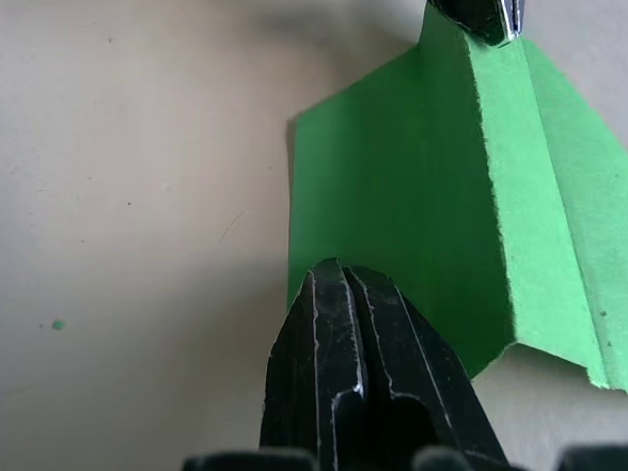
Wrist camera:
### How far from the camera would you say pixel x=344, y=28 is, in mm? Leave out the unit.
138

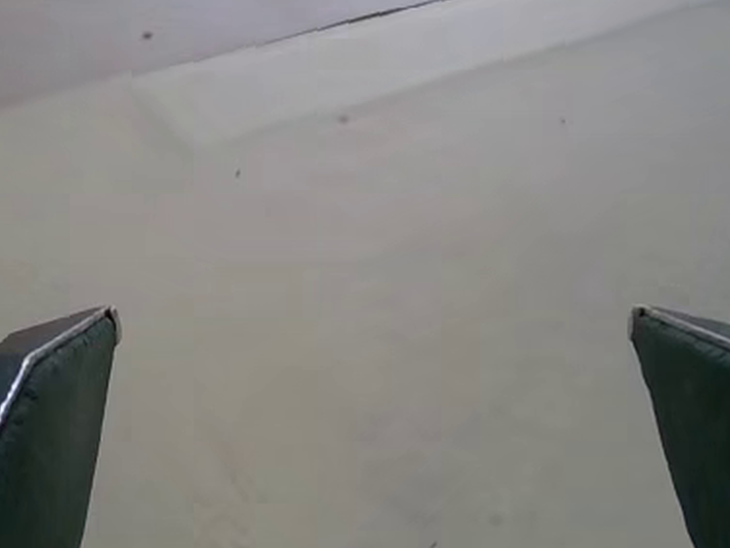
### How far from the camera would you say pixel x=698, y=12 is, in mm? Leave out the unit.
368

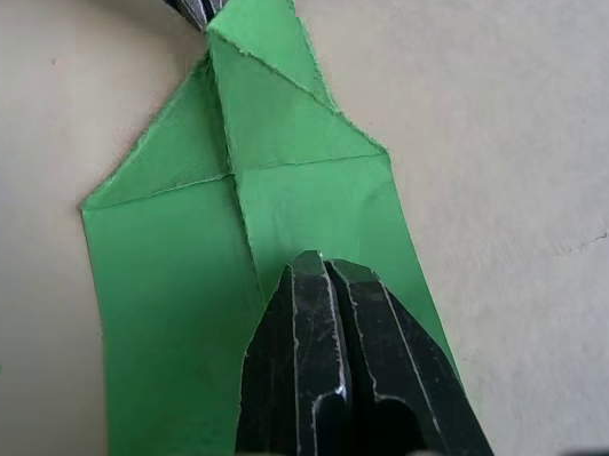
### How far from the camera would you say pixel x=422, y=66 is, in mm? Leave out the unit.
129

